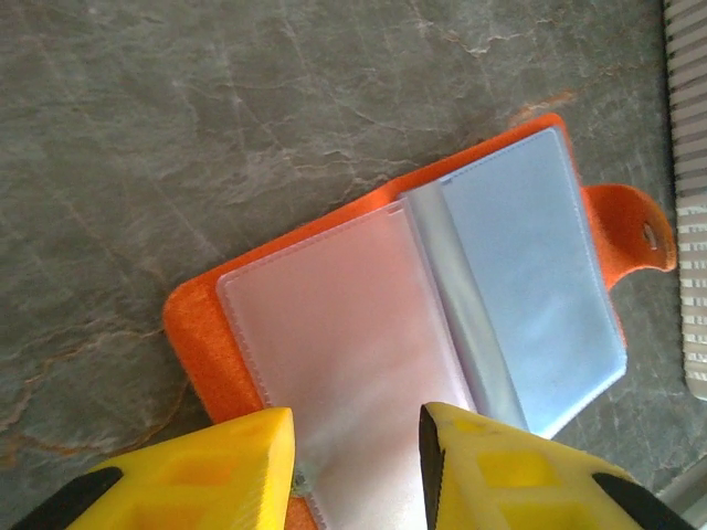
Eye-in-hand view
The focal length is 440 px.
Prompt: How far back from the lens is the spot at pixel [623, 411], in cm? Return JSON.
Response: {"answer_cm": 19.9}

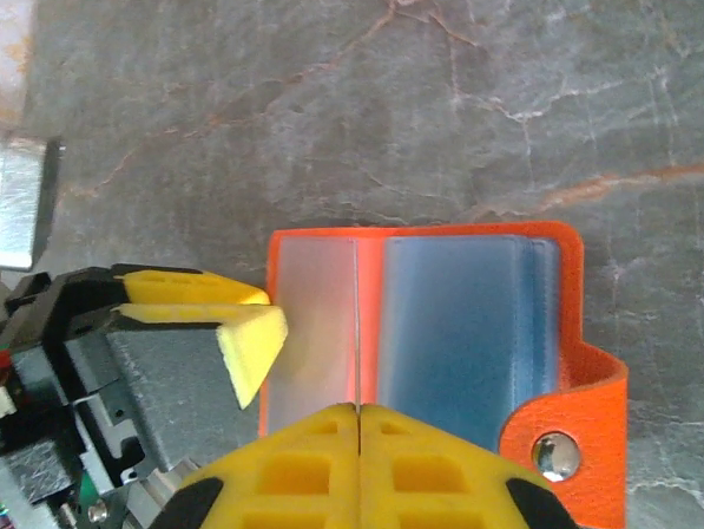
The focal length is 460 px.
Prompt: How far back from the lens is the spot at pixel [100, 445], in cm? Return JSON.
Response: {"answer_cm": 16.4}

